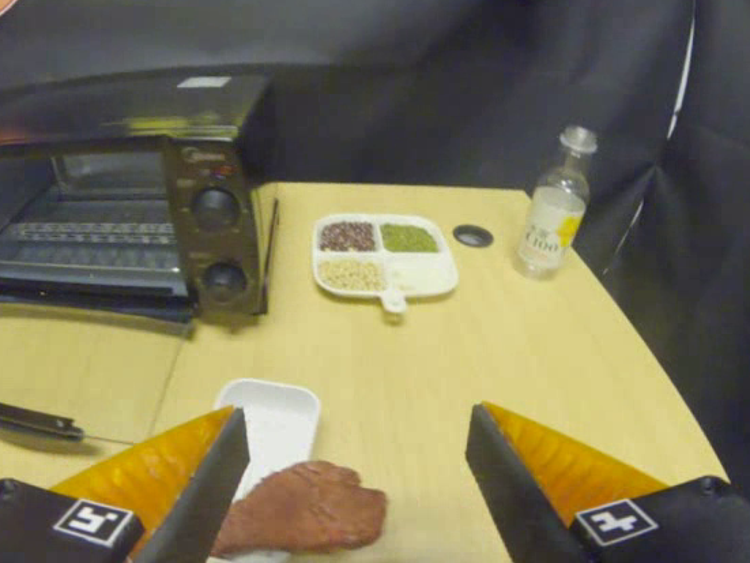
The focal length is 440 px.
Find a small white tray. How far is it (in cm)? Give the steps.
Location: (421, 274)
Endpoints: (313, 261), (455, 266)
Size in pixels = sqrt((455 - 313)**2 + (266 - 261)**2) = 142 px
Real size ~ 15.4 cm
Distance from the camera = focal length * real size / size in pixels = 440 * 15.4 / 142 = 47.7 cm
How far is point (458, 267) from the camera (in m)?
0.493
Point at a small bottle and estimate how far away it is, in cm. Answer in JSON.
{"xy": [560, 192], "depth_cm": 42.4}
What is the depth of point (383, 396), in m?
0.333
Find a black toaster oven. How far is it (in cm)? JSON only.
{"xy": [94, 206], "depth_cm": 47.5}
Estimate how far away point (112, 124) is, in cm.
29.9
